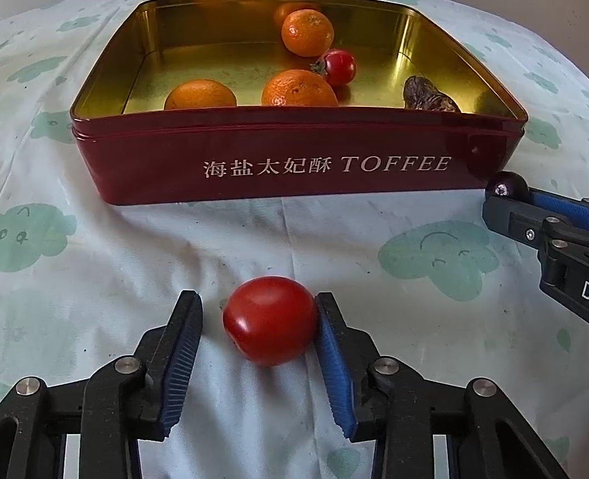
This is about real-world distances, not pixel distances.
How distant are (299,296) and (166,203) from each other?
0.281ft

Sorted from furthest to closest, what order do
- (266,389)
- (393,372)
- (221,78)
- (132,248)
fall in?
(221,78), (132,248), (266,389), (393,372)

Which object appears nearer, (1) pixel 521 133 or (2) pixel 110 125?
(2) pixel 110 125

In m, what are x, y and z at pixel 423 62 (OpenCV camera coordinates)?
(0.117, -0.149, 0.251)

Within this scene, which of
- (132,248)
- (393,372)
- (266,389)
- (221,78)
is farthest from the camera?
(221,78)

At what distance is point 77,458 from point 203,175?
0.428 feet

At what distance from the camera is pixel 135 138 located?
122mm

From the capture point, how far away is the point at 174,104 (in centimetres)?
15.5

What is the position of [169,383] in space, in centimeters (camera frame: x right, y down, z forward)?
(-3.1, 3.7, 7.7)

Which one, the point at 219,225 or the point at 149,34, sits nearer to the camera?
the point at 219,225

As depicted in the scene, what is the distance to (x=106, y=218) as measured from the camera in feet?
0.480

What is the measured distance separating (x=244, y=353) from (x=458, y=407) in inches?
2.69

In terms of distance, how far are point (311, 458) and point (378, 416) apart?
4.9cm

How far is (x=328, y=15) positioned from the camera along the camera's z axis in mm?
245

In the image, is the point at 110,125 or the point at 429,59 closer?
the point at 110,125

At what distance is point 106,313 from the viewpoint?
0.396ft

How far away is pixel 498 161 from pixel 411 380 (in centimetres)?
14.8

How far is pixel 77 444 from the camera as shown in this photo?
89 mm

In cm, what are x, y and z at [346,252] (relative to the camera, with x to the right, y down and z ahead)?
(2.3, 0.6, 15.0)

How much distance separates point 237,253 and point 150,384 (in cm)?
7.8

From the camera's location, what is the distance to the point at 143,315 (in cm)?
12.3

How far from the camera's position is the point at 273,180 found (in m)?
0.154

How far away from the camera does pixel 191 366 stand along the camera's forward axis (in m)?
0.105
